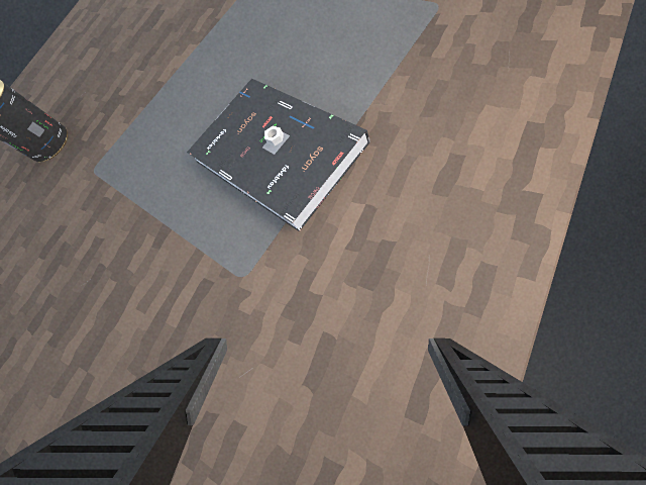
Figure out whether the can at <28, 126> or point <573, 133> is nearer the camera.
Point <573, 133>
Figure out whether point <307, 184> or point <4, 151> is nearer the camera.
Point <307, 184>
Figure out whether point <404, 255> or the nut at <271, 133> is nearer the camera.
Point <404, 255>
Figure out whether the book at <287, 164> or point <339, 65> is nearer the camera.
The book at <287, 164>
Figure out whether point <136, 267> or point <644, 29> is nearer the camera.
Point <136, 267>
how far between point <4, 151> and the nut at <271, 133>
0.546 meters
How far is the can at <28, 126> located from the book at <287, 164>?
0.429 meters
